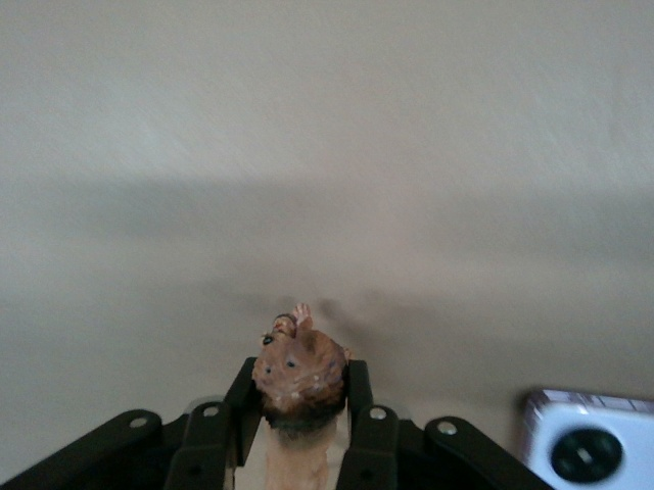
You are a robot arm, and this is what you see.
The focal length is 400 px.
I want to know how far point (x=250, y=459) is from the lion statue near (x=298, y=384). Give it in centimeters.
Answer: 13.3 centimeters
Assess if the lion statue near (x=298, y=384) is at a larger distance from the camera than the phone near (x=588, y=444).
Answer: nope
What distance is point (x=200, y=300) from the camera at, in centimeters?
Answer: 21.5 centimeters
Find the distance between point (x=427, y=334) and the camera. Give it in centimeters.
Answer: 19.8 centimeters
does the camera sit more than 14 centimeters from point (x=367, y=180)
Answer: yep
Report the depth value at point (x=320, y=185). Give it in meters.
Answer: 0.194 meters
